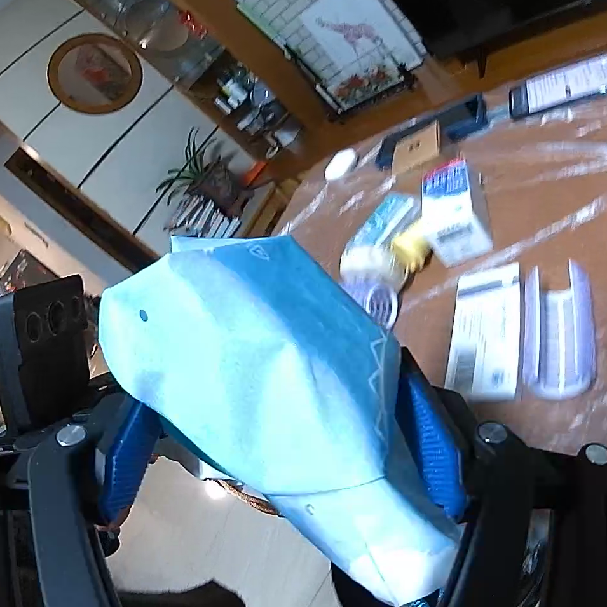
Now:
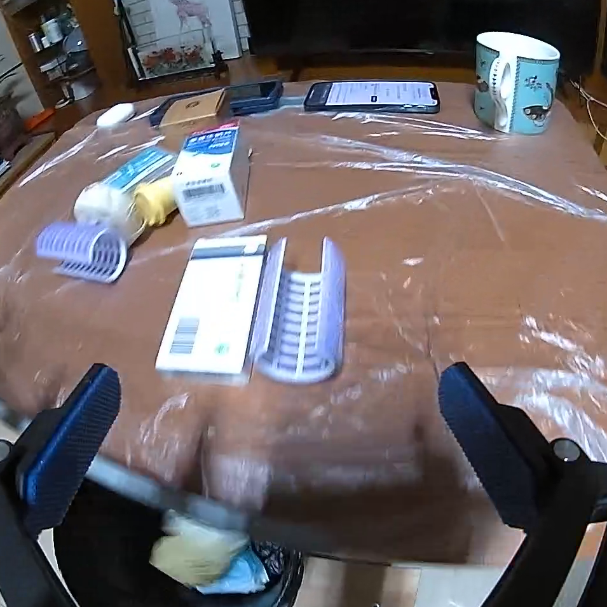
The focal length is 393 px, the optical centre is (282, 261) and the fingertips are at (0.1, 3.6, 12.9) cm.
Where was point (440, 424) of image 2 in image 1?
out of view
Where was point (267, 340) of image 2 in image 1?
[537, 364]
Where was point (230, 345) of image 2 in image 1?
[504, 373]
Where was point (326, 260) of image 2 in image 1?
[574, 281]
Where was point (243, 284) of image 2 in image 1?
[507, 314]
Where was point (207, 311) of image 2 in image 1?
[481, 345]
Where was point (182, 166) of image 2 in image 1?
[427, 212]
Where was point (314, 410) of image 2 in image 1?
[575, 420]
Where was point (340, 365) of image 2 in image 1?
[594, 376]
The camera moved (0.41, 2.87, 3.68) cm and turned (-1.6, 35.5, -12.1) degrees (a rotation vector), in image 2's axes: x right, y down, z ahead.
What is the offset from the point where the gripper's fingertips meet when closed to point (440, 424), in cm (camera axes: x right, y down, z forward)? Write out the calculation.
Same point in image 1: out of view, so can't triangulate
Depth ≈ 16.4 cm
Right of the camera ≈ 7.5 cm
Down from the camera ≈ 7.7 cm
Offset = (right, down, depth) - fingertips = (7.5, 7.7, 16.4) - (0.1, 3.6, 12.9) = (7.4, 4.1, 3.5) cm
Between the fingers? no
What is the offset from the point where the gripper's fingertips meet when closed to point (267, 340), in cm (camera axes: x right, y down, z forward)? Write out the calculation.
Same point in image 1: (537, 364)
Lens distortion: too large to triangulate
Depth ≈ 20.3 cm
Right of the camera = (x - centre x) * depth / focal length = (267 - 282) * 20.3 / 393 = -0.8 cm
Down from the camera = (y - centre y) * depth / focal length = (340 - 261) * 20.3 / 393 = 4.1 cm
Offset = (right, down, depth) - fingertips = (-0.8, 4.1, 20.3) - (0.1, 3.6, 12.9) = (-0.9, 0.5, 7.4) cm
Between the fingers? no
